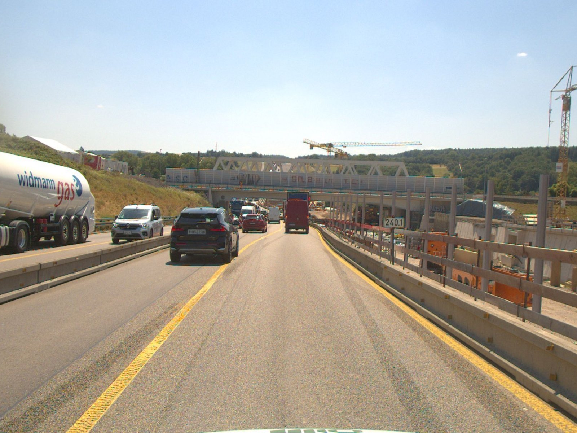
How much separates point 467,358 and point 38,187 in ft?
63.5

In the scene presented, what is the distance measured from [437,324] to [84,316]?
200 inches

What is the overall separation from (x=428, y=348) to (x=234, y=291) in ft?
17.4

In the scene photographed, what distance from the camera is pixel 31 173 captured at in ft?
70.0

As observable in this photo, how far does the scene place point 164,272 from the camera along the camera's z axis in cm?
1457

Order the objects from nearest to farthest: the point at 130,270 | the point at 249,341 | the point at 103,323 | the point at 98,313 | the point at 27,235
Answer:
the point at 249,341
the point at 103,323
the point at 98,313
the point at 130,270
the point at 27,235

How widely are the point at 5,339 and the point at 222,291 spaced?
189 inches

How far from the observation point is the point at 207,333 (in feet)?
24.1

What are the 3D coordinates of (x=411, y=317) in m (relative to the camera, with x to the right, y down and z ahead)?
(1.87, 1.47, 8.86)

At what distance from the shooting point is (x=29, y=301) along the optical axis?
31.6 ft

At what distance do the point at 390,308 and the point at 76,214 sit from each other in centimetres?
2097

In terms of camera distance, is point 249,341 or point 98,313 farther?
point 98,313

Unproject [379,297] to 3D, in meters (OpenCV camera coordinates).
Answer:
(1.72, 1.45, 10.95)

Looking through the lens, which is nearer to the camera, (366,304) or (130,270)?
(366,304)

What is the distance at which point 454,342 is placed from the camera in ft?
23.6

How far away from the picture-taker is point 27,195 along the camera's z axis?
21.0 m

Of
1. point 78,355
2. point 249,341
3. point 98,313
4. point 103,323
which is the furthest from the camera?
point 98,313

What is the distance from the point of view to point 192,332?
24.3 feet

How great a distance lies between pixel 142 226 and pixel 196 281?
49.7 ft

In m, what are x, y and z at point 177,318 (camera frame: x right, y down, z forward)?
(-1.59, 1.39, 8.33)

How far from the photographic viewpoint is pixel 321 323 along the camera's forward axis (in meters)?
8.17

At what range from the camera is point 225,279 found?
43.9ft

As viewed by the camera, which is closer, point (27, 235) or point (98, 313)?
point (98, 313)
